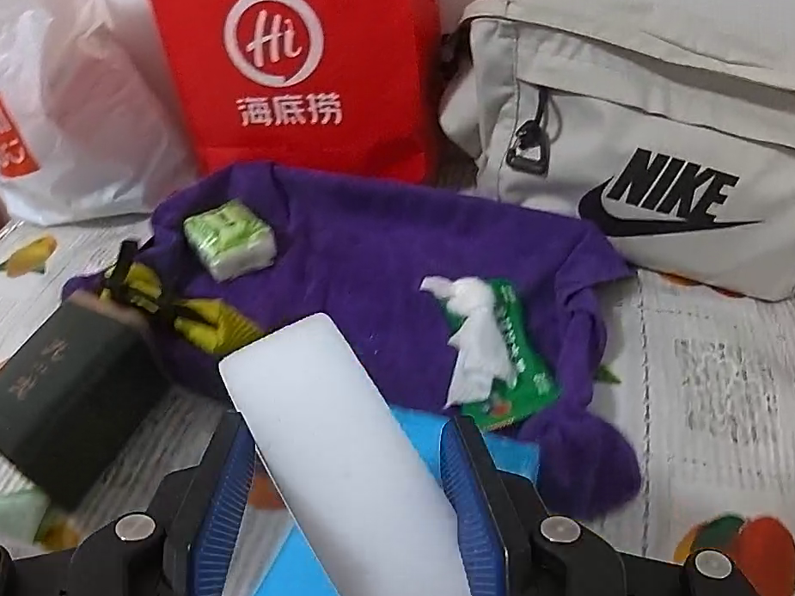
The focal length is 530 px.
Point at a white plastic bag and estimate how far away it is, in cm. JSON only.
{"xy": [76, 136], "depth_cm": 42.4}
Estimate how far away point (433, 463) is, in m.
0.21
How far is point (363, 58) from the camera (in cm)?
38.7
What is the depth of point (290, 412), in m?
0.11
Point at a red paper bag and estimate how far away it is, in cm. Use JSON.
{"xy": [296, 8], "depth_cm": 36.9}
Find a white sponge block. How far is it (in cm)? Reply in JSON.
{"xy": [372, 513], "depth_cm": 10.0}
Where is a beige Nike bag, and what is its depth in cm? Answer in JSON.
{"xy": [712, 156], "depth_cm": 29.5}
